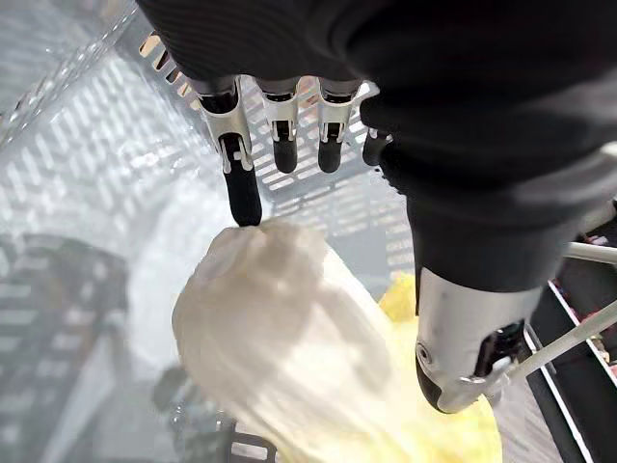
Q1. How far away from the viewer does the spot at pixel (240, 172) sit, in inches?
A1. Maybe 5.7 in.

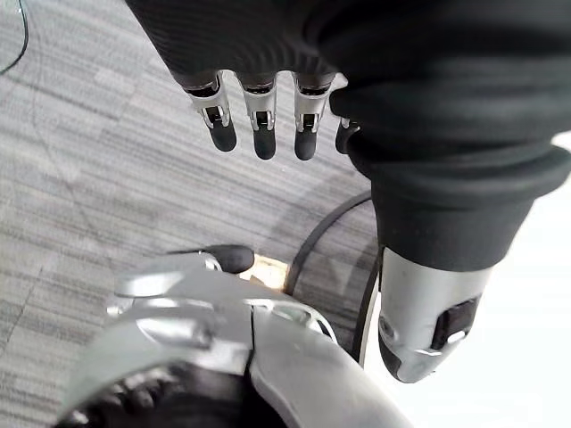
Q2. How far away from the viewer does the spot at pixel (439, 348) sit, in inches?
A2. Maybe 3.6 in.

